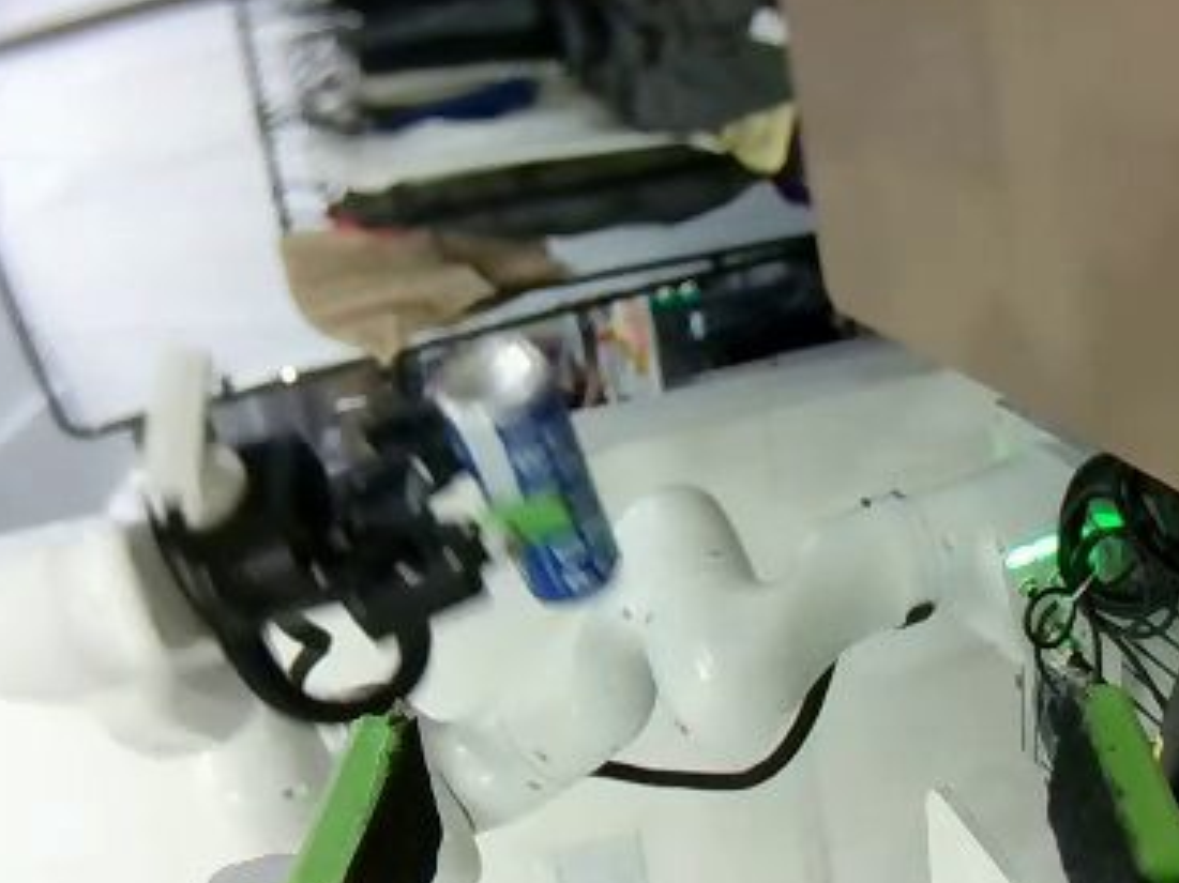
What's the camera depth reading for the can, in centimetres?

49.4

Not the length, the width: how wide is the can, in centimetres?

4.5

How long would the can be if I held it up to a ruler, in centimetres?

13.1

